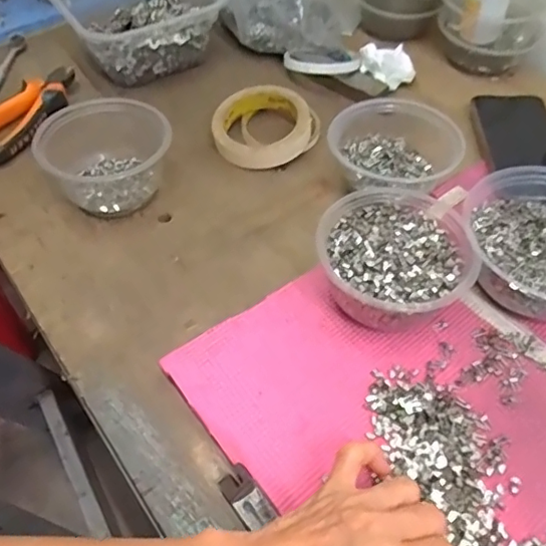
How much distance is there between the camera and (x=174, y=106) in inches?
25.08

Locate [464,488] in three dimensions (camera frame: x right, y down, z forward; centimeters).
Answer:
(12.1, 13.7, 36.1)

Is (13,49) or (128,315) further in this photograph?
(13,49)

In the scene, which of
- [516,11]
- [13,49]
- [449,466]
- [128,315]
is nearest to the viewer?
[449,466]

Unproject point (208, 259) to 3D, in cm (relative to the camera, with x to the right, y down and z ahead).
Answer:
(-5.6, -1.2, 49.7)

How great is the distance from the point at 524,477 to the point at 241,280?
0.838 ft

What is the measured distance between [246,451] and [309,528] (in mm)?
90

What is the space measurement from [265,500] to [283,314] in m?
0.14

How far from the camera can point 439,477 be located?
365 millimetres

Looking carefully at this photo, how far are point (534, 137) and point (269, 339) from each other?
0.44m

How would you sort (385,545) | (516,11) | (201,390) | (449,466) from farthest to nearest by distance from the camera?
(516,11), (201,390), (449,466), (385,545)

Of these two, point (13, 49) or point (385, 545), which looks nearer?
point (385, 545)

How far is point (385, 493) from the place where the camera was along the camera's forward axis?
0.32m

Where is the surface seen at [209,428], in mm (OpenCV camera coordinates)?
(-44, 106, 390)

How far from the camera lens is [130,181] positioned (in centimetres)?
52.8

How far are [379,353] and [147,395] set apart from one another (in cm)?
17.5

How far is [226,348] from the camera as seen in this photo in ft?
1.40

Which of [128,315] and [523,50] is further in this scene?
[523,50]

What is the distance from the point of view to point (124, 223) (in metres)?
0.52

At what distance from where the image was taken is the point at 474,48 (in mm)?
638

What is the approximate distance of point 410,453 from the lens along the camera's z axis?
37.5cm

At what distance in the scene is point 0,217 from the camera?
1.715ft

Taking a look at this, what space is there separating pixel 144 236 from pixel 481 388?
12.03 inches
